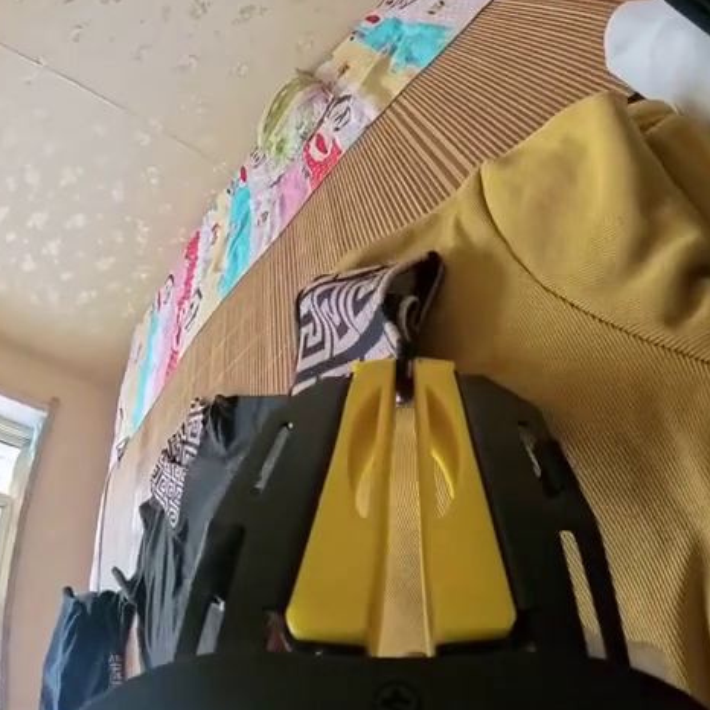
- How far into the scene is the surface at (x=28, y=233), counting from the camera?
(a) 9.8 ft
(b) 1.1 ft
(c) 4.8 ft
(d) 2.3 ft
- c
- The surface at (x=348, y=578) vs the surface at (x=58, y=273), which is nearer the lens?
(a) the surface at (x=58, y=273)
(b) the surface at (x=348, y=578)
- b
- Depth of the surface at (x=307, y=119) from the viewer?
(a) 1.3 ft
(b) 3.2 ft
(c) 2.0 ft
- b
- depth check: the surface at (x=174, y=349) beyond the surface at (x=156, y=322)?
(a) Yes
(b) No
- b
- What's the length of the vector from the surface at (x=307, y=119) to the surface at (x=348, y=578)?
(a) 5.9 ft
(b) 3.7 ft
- b
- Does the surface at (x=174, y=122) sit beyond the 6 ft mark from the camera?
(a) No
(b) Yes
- a
